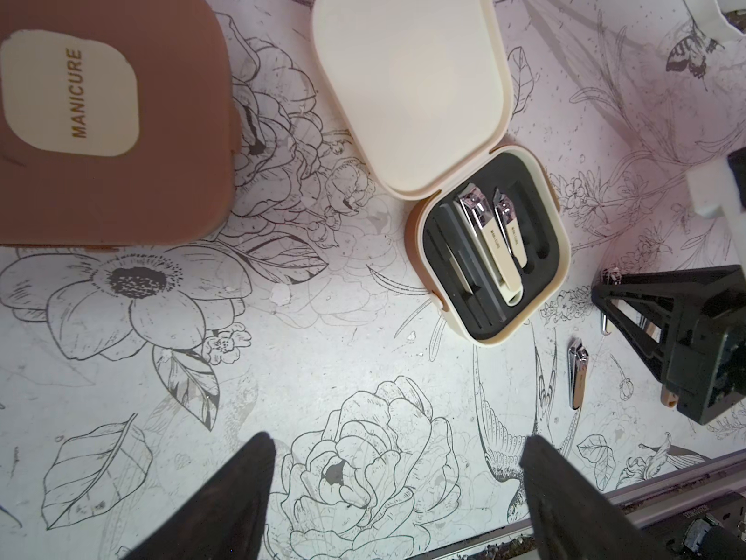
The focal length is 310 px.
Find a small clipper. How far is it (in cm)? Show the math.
Location: (504, 208)
Endpoints: (499, 191), (519, 265)
Size in pixels = √((519 - 499)² + (265 - 191)²) = 77 px
Actual size ≈ 5.1 cm
Distance = focal length × actual size / size in pixels = 310 × 5.1 / 77 = 20.5 cm
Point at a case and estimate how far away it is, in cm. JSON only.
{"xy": [411, 59], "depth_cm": 18.2}
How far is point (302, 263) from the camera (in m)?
0.18
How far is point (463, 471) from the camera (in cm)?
23.9
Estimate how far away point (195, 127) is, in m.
0.14
